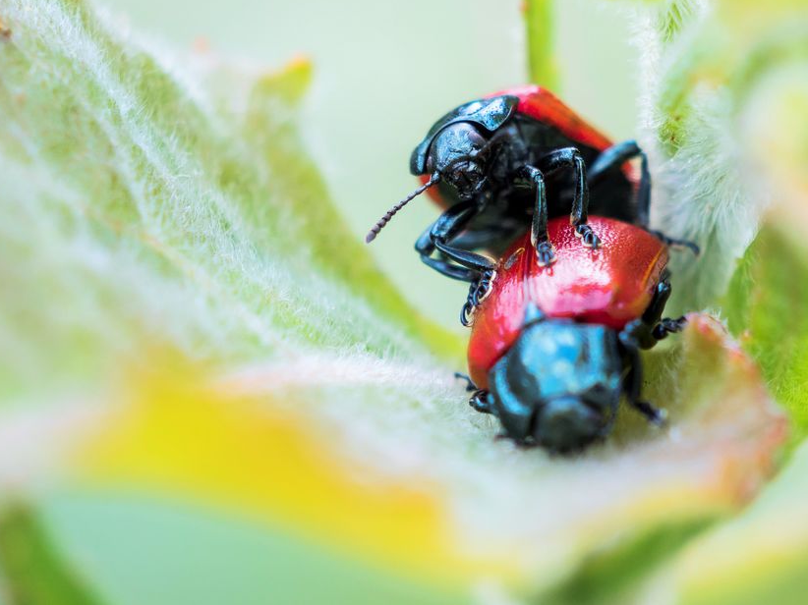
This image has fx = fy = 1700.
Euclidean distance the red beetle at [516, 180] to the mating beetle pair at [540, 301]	0.6in
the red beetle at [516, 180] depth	2.8in
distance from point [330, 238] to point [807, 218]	0.9in
